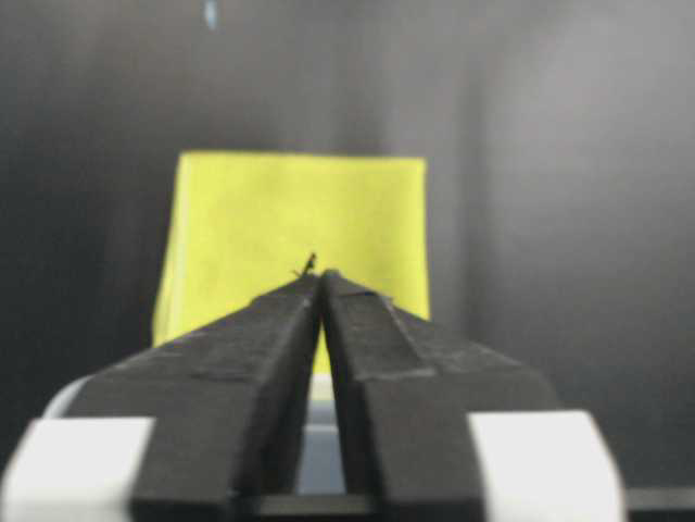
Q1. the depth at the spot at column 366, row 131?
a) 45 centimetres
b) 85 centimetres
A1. a)

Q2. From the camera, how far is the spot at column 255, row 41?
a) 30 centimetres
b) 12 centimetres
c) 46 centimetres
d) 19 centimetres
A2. c)

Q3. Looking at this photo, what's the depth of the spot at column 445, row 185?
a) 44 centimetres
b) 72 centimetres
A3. a)

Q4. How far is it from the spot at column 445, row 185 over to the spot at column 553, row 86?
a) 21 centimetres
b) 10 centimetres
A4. b)

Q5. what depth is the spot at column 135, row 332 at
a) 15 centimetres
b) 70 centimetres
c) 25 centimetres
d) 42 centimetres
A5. d)

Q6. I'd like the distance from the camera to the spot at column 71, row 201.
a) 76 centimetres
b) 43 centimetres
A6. b)

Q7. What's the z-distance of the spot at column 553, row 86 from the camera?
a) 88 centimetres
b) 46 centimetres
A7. b)

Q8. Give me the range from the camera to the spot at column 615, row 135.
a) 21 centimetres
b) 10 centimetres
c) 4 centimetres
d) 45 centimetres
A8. d)

